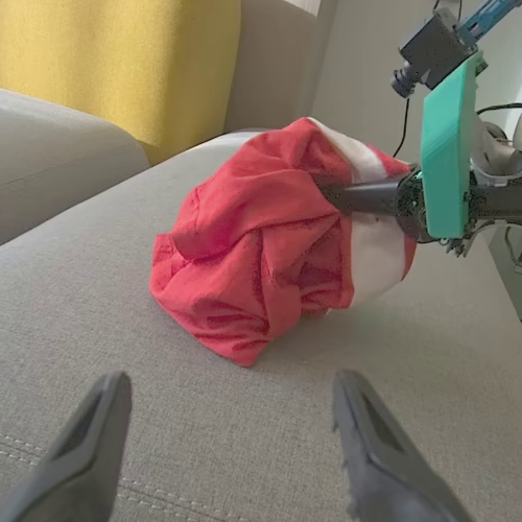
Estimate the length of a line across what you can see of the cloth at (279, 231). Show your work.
True size: about 12.5 cm
Edge pixels: (237, 153), (324, 312)
Size in pixels = sqrt((324 - 237)^2 + (312 - 153)^2) = 181 px
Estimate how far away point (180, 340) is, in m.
0.357
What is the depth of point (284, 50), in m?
1.244
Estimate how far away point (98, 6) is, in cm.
92.8
